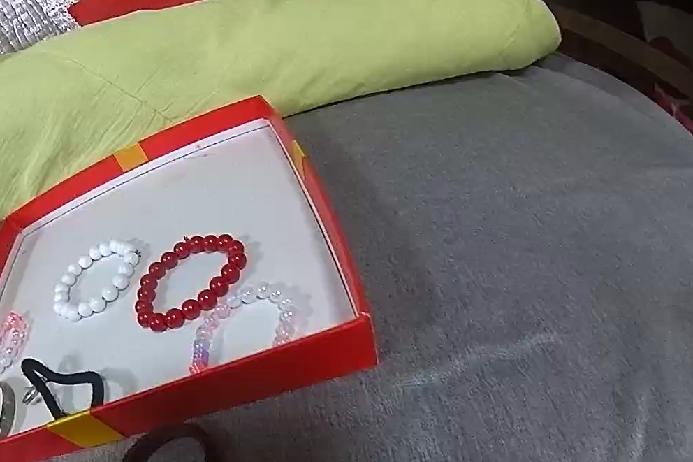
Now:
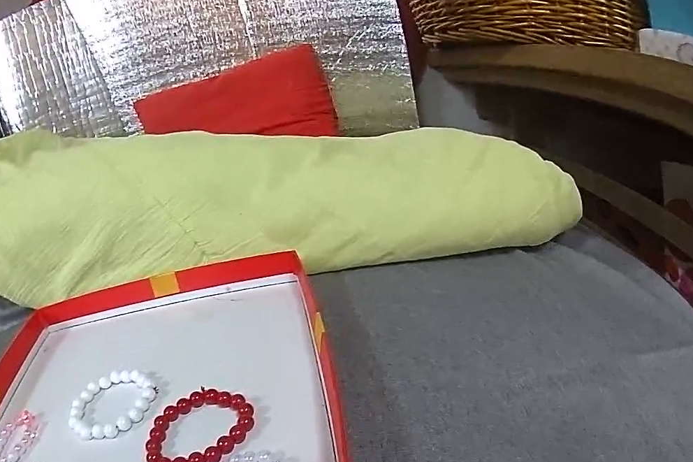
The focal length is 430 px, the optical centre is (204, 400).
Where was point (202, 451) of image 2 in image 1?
[196, 298]
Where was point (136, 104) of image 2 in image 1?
[70, 9]
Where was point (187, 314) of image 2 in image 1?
[159, 180]
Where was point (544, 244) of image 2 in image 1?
[526, 68]
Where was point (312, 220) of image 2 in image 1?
[273, 65]
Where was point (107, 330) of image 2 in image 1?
[80, 216]
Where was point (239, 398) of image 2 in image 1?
[226, 238]
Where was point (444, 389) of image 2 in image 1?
[446, 201]
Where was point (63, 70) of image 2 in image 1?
out of view
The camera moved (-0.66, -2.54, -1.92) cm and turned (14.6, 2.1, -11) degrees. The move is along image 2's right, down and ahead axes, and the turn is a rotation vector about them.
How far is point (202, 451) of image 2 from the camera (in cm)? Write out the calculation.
In image 1: (196, 298)
Lens distortion: small
Corrected for the turn = (196, 298) rotated by (-14.6, -2.1, 11) degrees = (189, 408)
Disparity in y = 408 − 451 = -43 px
Pixels from centre = 408 − 400 = 8 px
Depth = (focal length × move down − pixels from centre × move ahead) ÷ disparity = (430 × (-2.54) − 8 × (-1.92)) ÷ (-43) = (-1092.2 − (-15.36)) ÷ (-43) = -1076.84 ÷ (-43) = 25.0 cm
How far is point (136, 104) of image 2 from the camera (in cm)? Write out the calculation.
In image 1: (70, 9)
Lens distortion: too large to triangulate
Depth by eye ≈ 80.3 cm
